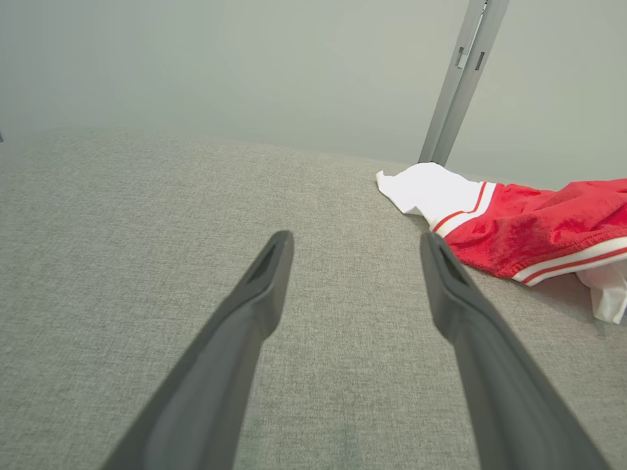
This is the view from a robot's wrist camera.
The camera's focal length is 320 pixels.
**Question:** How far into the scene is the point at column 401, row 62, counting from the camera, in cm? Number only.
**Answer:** 60.8

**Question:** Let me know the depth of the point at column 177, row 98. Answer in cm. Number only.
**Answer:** 67.6

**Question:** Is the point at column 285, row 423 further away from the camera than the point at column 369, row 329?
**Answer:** No.

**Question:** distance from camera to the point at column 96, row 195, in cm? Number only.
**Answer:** 28.4

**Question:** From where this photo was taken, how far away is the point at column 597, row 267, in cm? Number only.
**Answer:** 22.2

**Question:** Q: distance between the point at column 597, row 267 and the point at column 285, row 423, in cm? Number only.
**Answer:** 25.0

